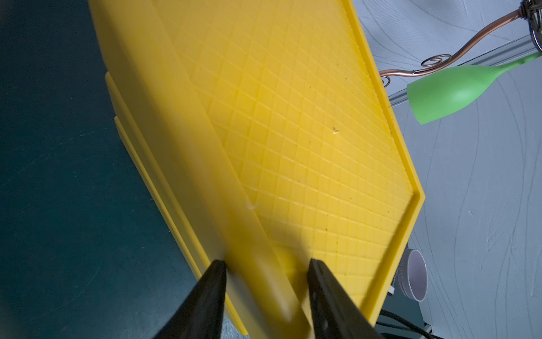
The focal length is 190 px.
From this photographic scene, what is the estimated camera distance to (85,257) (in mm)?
201

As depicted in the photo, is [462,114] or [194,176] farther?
[462,114]

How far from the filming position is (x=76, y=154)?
20.9 centimetres

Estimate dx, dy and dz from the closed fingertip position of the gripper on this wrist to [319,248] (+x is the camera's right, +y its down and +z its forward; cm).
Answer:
(2.7, -0.8, 0.6)

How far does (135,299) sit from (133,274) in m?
0.025

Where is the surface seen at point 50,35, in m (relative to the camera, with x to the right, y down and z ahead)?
(-0.246, -0.136, 0.212)

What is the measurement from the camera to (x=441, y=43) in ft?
1.505

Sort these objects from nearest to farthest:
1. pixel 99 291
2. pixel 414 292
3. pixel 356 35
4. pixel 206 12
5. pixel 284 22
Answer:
pixel 206 12
pixel 284 22
pixel 356 35
pixel 99 291
pixel 414 292

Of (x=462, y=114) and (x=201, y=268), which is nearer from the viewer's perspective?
(x=201, y=268)

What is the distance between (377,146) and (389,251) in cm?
7.5

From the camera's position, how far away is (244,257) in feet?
0.237

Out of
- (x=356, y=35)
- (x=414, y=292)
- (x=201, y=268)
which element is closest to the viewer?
(x=201, y=268)

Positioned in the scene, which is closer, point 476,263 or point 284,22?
point 284,22

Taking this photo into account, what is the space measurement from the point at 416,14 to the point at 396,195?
43.7 centimetres

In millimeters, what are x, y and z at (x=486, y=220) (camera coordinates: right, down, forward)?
(590, 143, 512)

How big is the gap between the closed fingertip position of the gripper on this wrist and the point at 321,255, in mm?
29

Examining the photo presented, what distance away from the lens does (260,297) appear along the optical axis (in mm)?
75

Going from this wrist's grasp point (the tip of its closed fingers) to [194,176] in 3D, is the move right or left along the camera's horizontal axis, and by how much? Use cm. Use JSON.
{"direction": "left", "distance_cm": 2.7}

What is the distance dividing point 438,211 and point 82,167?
0.846 meters

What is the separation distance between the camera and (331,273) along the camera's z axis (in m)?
0.080

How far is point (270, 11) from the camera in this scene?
110mm

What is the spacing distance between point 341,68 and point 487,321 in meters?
0.806

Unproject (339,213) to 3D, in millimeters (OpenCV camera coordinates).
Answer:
(43, 28, 115)

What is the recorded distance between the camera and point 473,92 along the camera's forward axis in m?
0.299

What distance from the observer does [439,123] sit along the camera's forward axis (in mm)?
592

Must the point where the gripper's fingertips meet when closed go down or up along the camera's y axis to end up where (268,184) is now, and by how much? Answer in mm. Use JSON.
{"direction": "up", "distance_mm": 42}

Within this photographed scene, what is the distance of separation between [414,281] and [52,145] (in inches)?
29.37
